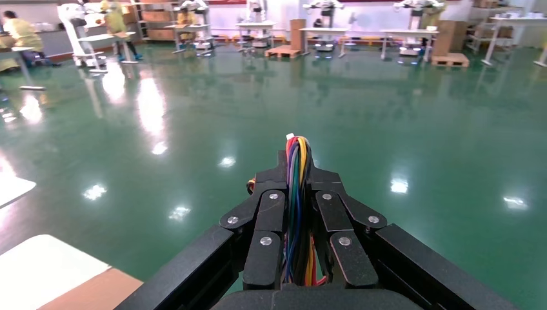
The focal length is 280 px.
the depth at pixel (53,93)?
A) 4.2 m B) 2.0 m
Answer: A
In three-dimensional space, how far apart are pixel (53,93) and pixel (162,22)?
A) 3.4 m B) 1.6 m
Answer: A
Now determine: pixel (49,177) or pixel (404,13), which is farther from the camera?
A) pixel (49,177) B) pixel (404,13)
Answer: B
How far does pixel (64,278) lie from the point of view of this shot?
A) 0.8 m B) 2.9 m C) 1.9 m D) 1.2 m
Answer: A
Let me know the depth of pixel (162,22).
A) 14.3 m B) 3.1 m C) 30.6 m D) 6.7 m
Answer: D
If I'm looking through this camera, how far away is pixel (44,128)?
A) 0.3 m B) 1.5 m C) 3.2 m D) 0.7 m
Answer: C
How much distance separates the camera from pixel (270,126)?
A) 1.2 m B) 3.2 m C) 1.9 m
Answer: B
